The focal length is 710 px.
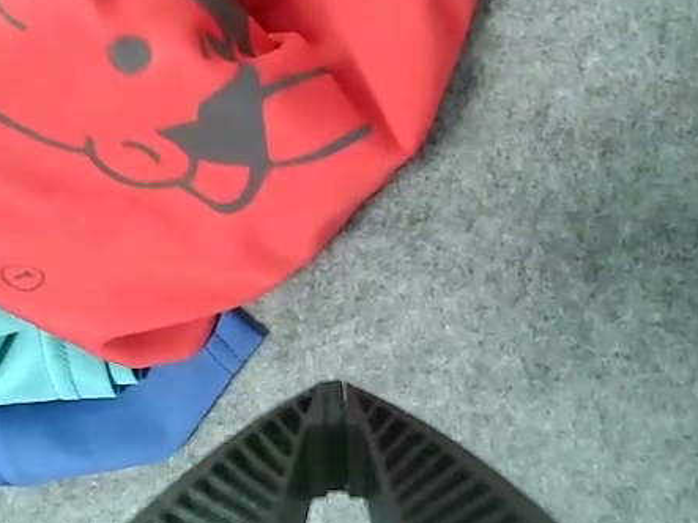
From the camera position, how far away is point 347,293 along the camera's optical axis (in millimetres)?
245

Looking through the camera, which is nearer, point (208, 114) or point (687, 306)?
point (208, 114)

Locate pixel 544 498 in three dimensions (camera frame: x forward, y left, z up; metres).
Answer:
(0.225, -0.063, -0.077)

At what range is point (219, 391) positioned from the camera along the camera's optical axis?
0.812 ft

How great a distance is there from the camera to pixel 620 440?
22.3cm

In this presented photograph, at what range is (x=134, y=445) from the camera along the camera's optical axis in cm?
25.0

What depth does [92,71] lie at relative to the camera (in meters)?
0.174

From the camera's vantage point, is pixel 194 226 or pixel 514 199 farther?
pixel 514 199

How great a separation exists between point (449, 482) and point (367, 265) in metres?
0.148

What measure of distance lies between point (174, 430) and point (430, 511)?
17.3 centimetres

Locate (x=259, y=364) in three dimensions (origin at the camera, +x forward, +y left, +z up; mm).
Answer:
(250, 31, -36)

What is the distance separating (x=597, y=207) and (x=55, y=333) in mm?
174

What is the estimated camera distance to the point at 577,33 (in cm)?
23.5

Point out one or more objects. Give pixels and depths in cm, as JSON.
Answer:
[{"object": "blue shirt", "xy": [57, 438], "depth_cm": 24.8}]

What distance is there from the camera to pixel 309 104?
180mm

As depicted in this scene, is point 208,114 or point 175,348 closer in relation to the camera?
point 208,114

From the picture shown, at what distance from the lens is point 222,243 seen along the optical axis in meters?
0.207

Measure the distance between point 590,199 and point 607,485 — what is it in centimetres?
9.3
